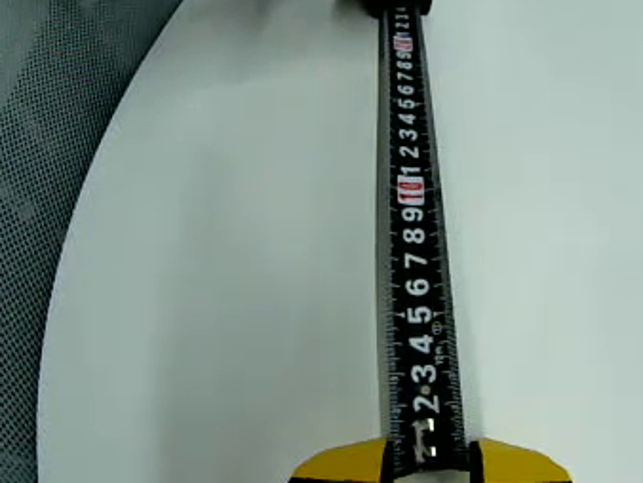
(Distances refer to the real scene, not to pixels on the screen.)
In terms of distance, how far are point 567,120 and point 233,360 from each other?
188 millimetres

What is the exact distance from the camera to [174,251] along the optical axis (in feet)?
0.600

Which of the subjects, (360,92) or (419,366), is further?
(360,92)

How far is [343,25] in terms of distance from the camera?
0.230 m

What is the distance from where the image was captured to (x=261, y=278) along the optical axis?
16.5 centimetres

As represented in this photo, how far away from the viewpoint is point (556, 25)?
0.641 ft

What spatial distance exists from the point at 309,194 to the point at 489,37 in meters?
0.144

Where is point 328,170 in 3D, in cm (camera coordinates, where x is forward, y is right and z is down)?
(18.0, 0.2, -3.2)

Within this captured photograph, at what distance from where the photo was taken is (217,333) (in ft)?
0.525

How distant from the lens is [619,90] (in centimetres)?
16.4

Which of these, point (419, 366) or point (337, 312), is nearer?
point (419, 366)

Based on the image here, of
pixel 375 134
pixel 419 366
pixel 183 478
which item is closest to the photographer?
pixel 419 366

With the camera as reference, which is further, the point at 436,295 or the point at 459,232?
the point at 459,232

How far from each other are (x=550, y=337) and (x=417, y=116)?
110 mm

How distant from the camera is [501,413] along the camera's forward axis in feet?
0.395

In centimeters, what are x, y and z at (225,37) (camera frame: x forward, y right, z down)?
(25.7, -7.7, -14.2)

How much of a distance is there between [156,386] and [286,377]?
0.202ft

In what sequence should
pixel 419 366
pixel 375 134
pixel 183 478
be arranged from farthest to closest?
pixel 375 134 → pixel 183 478 → pixel 419 366

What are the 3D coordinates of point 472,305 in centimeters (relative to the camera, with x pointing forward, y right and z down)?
(13.9, 5.5, 2.4)

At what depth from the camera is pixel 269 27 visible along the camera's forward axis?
0.814 feet

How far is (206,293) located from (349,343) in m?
0.066

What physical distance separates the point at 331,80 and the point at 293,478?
18.8 cm

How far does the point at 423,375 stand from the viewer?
0.114 metres
